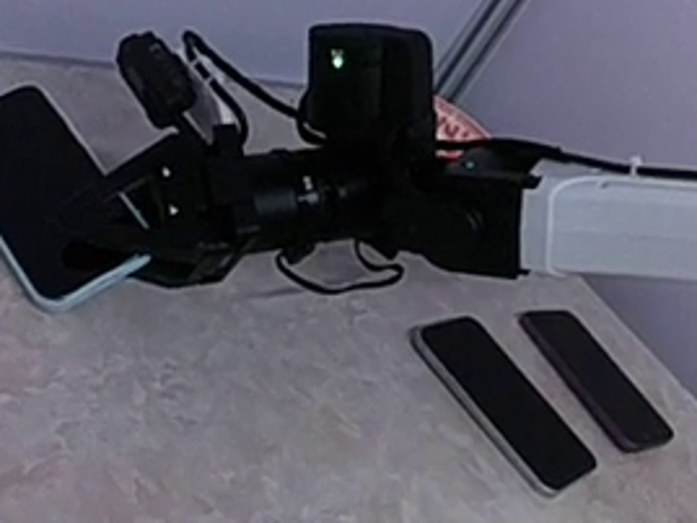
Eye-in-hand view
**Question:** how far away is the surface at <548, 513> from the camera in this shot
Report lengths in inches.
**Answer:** roughly 21.9 in

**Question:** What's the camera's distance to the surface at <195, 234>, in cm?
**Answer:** roughly 47.6 cm

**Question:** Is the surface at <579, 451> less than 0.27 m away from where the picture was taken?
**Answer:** nope

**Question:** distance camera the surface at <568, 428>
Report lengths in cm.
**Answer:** roughly 62.3 cm

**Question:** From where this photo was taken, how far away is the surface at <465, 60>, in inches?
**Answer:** roughly 39.6 in

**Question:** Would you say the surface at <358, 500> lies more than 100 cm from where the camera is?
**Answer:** nope

